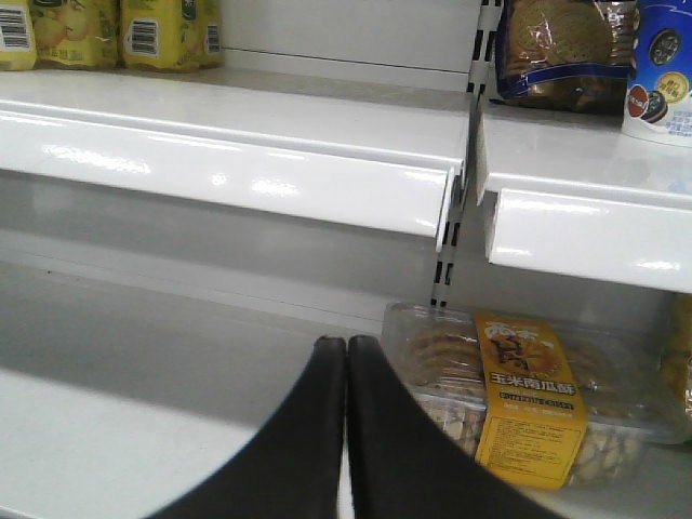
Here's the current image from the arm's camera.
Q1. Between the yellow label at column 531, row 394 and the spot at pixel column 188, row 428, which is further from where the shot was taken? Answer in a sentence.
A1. Measured from the camera, the farther of the spot at pixel column 188, row 428 and the yellow label at column 531, row 394 is the spot at pixel column 188, row 428.

